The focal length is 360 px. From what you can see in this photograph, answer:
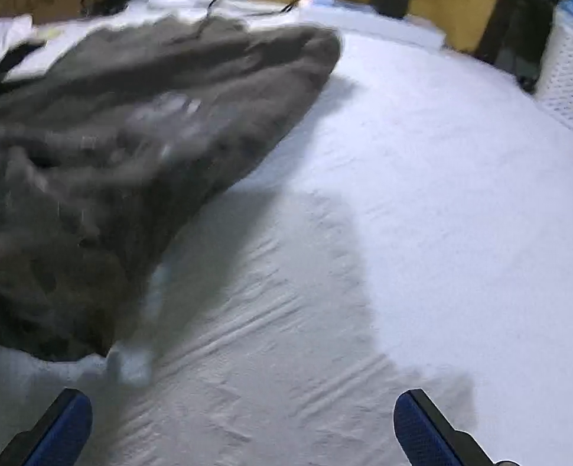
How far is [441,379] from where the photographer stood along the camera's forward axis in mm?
136

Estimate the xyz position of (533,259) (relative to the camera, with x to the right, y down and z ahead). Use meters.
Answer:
(0.154, 0.009, 0.188)

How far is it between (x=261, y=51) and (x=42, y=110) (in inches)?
6.28

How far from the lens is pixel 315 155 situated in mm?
219

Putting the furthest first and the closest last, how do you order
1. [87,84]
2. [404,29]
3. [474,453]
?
[404,29]
[87,84]
[474,453]

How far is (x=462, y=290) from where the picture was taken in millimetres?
167

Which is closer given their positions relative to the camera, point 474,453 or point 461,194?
point 474,453

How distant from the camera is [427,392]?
0.132m

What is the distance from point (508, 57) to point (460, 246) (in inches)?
16.01

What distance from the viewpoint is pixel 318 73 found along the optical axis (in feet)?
0.835

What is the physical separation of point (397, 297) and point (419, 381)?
0.132ft

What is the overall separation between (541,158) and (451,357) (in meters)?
0.243

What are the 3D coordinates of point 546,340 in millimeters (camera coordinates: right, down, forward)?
(142, 49, 153)

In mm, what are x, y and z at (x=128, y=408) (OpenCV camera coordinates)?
(-58, 64, 114)

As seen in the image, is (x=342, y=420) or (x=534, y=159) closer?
(x=342, y=420)

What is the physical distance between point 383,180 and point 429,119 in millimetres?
106

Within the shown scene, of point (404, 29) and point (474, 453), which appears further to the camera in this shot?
point (404, 29)

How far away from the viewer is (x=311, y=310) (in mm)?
151

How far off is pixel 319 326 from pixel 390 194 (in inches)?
3.77

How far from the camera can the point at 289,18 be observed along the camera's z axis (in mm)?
414

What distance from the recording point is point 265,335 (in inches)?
5.56

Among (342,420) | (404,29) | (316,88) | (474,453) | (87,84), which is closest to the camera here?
(474,453)

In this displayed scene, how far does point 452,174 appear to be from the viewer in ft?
0.746
